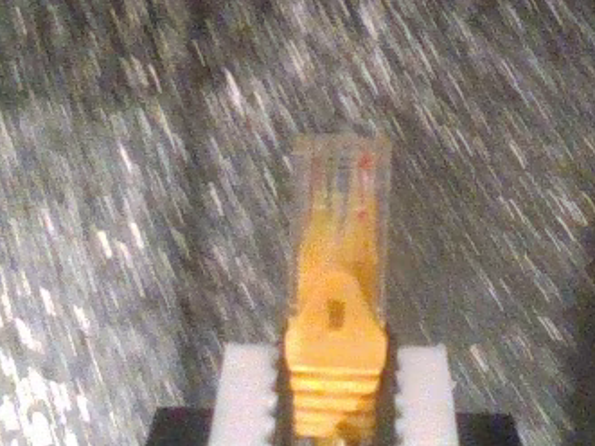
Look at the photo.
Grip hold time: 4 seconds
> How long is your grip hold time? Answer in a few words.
4 seconds
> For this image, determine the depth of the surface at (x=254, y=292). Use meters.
0.251 m
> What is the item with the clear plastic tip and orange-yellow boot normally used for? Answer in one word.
Networking
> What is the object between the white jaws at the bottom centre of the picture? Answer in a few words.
An orange-yellow network cable plug
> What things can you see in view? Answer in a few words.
A network plug, gripper jaws, a streaky grey surface
